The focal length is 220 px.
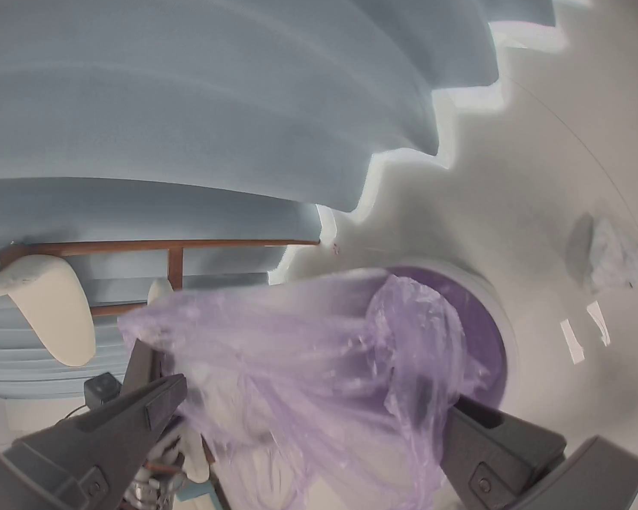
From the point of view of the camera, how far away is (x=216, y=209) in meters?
0.386

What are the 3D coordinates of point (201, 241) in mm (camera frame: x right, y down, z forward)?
(-221, -27, 385)

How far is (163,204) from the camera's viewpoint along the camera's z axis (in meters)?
0.318

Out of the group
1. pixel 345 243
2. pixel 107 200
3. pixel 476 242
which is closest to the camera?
pixel 107 200

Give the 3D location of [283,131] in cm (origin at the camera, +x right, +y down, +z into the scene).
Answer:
(-5.1, -19.3, 31.9)

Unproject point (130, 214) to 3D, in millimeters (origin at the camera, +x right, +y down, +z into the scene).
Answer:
(-303, -72, 283)

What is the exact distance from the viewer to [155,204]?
12.13 inches

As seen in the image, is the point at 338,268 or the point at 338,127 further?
the point at 338,268

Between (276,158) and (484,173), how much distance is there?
0.356m

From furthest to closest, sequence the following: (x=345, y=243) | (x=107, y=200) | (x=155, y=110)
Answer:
(x=345, y=243) > (x=107, y=200) > (x=155, y=110)

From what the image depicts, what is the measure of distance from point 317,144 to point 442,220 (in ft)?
0.868

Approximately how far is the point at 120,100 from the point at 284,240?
1.302ft

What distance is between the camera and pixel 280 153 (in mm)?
332

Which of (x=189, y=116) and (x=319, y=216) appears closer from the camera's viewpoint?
(x=189, y=116)

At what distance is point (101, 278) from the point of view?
0.391 m

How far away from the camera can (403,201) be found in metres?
0.447

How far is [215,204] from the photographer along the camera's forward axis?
38.5 centimetres

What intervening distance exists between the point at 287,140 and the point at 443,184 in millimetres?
292

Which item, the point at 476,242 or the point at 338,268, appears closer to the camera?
the point at 476,242

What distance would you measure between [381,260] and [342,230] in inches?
5.20

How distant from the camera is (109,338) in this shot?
0.553 metres

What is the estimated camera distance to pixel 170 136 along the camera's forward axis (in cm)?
22.4

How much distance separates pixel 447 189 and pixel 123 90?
1.681ft
